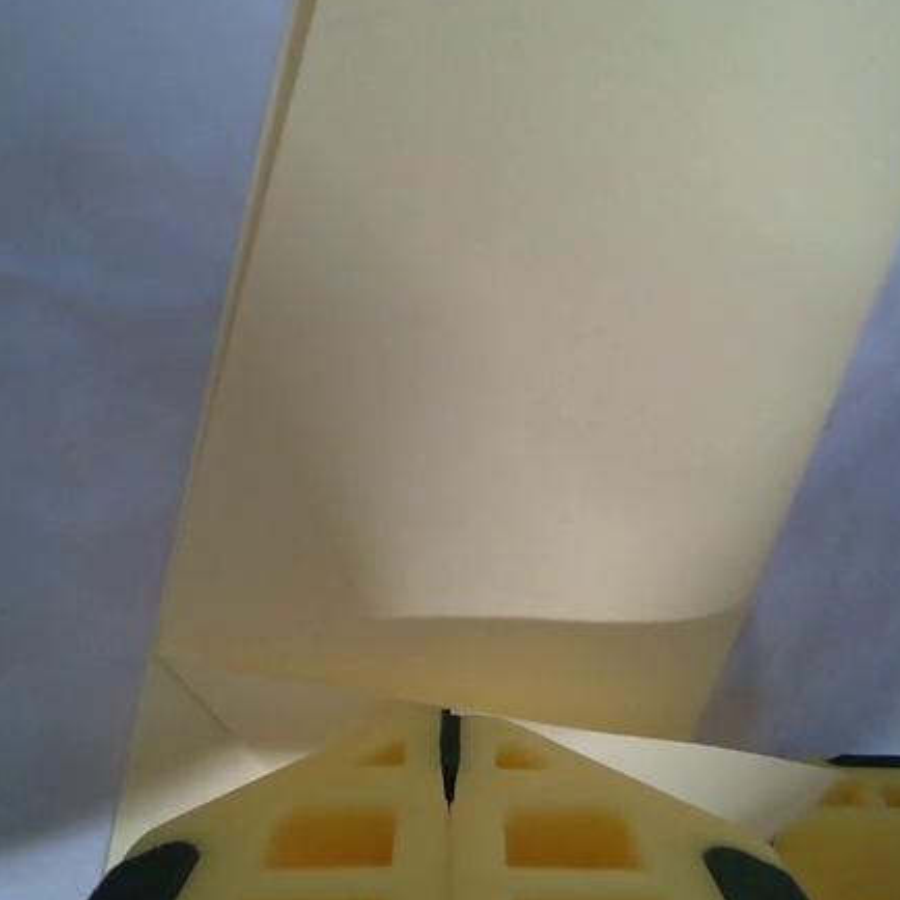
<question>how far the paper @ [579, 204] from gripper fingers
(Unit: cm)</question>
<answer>6.6 cm</answer>
